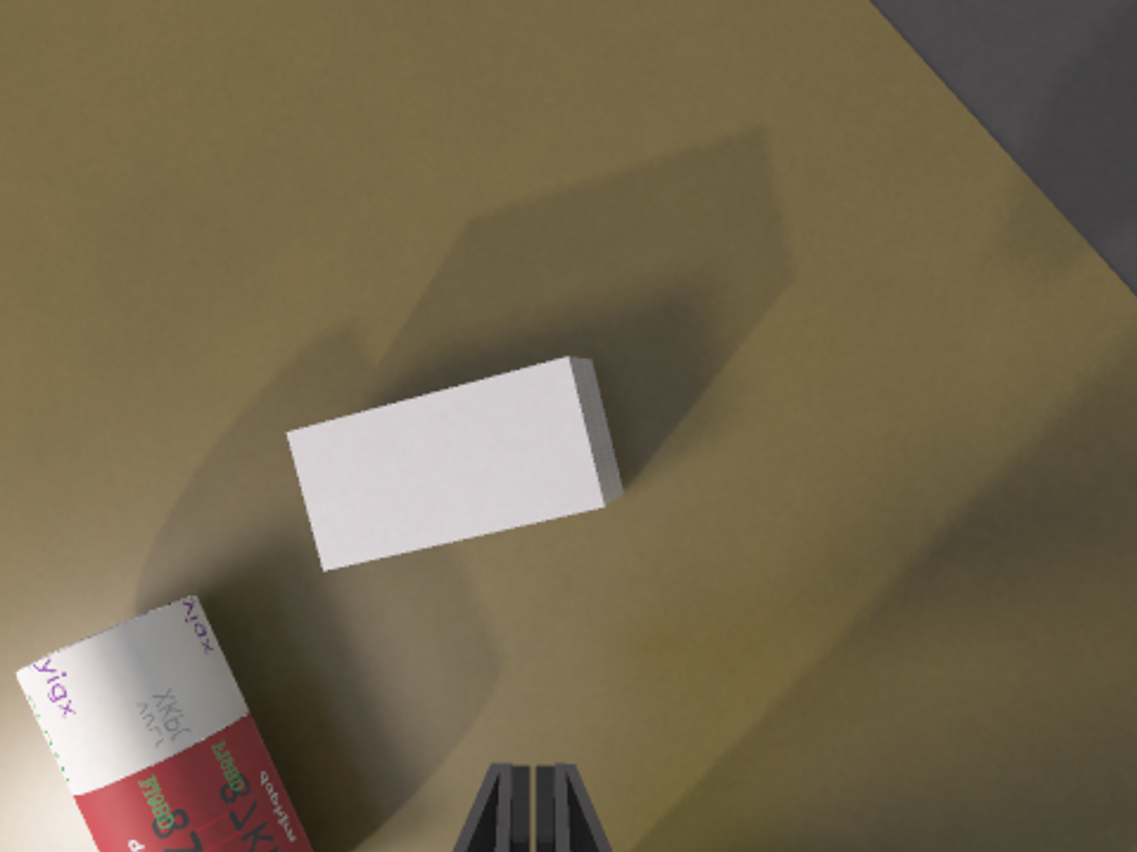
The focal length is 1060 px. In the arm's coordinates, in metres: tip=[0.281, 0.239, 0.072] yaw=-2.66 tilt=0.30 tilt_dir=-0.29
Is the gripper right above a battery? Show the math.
Battery: at (179, 791)
Going straight down, the gripper lands at: (595, 703)
Gap right in the image ≈ -0.065 m
Gap up in the image ≈ -0.011 m
Image right, in the arm's axes = (cos(yaw), sin(yaw)) = (cos(-2.66), sin(-2.66)) = (-0.886, -0.463)
Image up, in the arm's axes = (-sin(yaw), cos(yaw)) = (0.463, -0.886)
Move = gap right · image right + gap up · image up = -0.065 · (-0.886, -0.463) + (-0.011) · (0.463, -0.886) = (0.052, 0.040) m
Goal = tip + move = (0.281, 0.239) + (0.052, 0.040) = (0.333, 0.279) m
Distance to move = √(0.052² + 0.040²) = 0.066 m
Lined up (within 0.02 m)? 0.066 ≥ 0.02, so no
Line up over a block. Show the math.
Block: at (456, 463)
Going straight down, the gripper lands at: (595, 703)
Gap right in the image ≈ -0.019 m
Gap up in the image ≈ 0.045 m
Image right, in the arm's axes = (cos(yaw), sin(yaw)) = (cos(-2.66), sin(-2.66)) = (-0.886, -0.463)
Image up, in the arm's axes = (-sin(yaw), cos(yaw)) = (0.463, -0.886)
Move = gap right · image right + gap up · image up = -0.019 · (-0.886, -0.463) + 0.045 · (0.463, -0.886) = (0.038, -0.031) m
Goal = tip + move = (0.281, 0.239) + (0.038, -0.031) = (0.319, 0.208) m
Distance to move = √(0.038² + (-0.031)²) = 0.049 m
Lined up before the move (within 0.02 m)? 0.049 ≥ 0.02, so no
